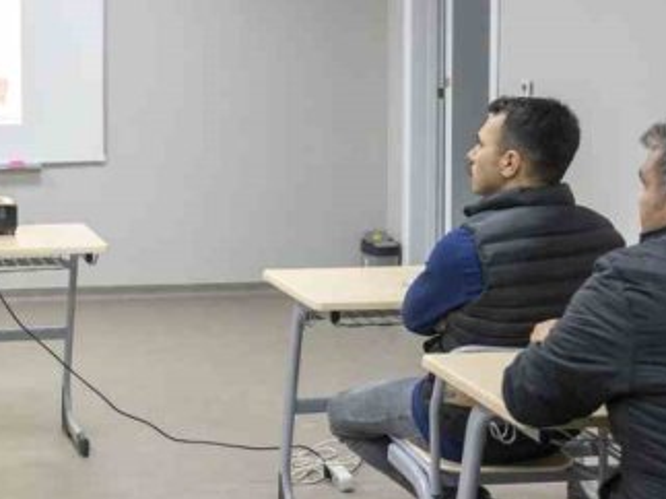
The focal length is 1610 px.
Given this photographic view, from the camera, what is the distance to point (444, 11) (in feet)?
28.0

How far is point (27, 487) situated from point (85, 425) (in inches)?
33.1

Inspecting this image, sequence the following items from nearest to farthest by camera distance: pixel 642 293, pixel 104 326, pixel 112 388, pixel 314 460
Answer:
pixel 642 293 → pixel 314 460 → pixel 112 388 → pixel 104 326

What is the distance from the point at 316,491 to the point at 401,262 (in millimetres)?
3925

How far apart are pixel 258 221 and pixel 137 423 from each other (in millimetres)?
3228

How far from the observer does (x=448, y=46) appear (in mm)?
8545

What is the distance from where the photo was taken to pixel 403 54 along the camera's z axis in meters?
8.66

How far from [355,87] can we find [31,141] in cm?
180

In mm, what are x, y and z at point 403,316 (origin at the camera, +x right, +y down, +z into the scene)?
(159, 154, 3695)

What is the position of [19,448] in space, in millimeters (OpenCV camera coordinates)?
(-1042, 661, 5284)

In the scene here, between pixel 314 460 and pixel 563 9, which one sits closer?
pixel 314 460

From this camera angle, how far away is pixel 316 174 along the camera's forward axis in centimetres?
887

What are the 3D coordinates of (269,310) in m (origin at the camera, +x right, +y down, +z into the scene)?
(-0.33, 0.31, 8.27)

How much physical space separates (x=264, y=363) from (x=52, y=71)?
240 cm

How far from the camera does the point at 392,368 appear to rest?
22.3 feet

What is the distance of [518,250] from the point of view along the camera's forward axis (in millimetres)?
3506

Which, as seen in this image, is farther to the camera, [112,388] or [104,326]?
[104,326]

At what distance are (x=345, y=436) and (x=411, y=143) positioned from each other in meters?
4.80

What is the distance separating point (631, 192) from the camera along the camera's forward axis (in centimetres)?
626

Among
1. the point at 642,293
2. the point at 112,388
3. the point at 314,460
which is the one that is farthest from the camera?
the point at 112,388

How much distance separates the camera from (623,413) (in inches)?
98.6

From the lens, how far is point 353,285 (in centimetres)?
425
